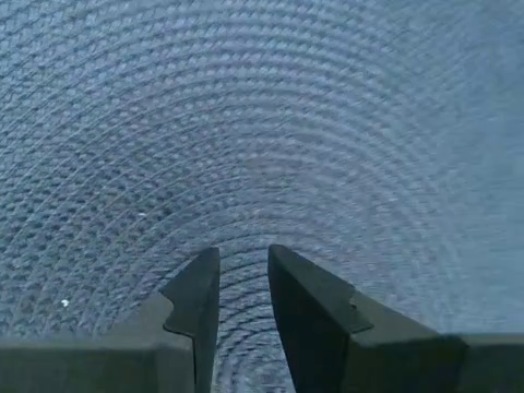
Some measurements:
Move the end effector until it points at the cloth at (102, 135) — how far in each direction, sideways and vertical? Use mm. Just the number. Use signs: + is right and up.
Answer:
[-48, +35]
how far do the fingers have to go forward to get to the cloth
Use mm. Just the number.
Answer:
25
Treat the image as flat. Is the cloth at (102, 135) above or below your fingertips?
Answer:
above
